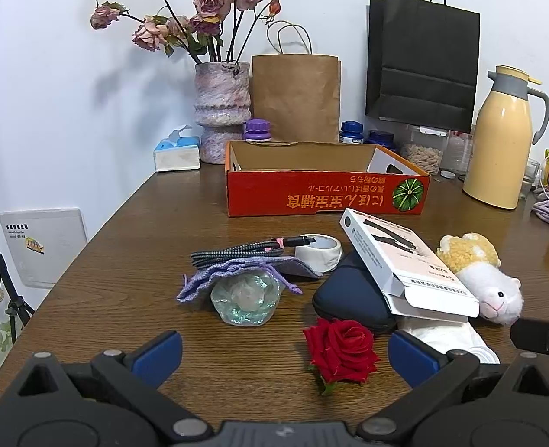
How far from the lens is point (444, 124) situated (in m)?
0.682

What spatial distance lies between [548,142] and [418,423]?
118.5cm

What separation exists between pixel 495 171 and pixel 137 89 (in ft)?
2.896

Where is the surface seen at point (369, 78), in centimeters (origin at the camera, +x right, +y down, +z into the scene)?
(23.2, -36.5, 72.6)

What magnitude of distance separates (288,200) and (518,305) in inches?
13.19

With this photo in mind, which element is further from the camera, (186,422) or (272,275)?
(272,275)

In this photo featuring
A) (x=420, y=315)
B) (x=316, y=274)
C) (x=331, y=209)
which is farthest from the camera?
(x=331, y=209)

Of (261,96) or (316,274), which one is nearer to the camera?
(316,274)

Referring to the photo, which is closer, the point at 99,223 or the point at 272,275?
the point at 272,275

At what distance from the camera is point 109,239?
416 mm

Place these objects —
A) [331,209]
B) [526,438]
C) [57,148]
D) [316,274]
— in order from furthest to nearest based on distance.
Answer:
[57,148] > [331,209] > [316,274] > [526,438]

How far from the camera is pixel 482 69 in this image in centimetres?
71.4

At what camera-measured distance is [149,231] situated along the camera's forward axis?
0.439 m

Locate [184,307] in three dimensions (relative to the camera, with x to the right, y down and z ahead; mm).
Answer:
(-87, 79, 294)

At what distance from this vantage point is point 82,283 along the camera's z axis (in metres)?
0.322

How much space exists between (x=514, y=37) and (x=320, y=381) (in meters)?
1.067

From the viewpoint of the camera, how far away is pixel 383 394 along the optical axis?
0.682ft

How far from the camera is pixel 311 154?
675 millimetres

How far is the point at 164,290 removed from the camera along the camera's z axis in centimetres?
31.8

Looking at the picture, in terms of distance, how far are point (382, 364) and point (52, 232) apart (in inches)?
43.41

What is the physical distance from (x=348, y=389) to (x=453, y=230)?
366 millimetres

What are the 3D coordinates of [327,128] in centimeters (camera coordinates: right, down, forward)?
(12.4, -22.6, 74.1)

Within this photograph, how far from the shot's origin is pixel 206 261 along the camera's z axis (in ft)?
0.902
